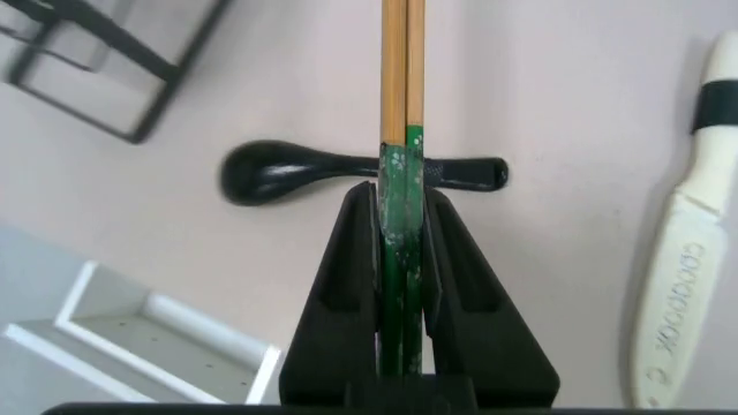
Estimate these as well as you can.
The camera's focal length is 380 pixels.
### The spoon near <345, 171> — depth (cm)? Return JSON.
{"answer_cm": 23.8}

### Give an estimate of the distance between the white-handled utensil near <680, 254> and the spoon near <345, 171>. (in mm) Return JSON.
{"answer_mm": 207}

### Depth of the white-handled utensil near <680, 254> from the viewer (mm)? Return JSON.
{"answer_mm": 222}

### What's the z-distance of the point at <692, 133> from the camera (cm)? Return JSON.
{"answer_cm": 24.5}

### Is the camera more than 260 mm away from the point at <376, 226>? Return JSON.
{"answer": false}

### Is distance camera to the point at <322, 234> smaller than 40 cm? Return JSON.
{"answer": true}

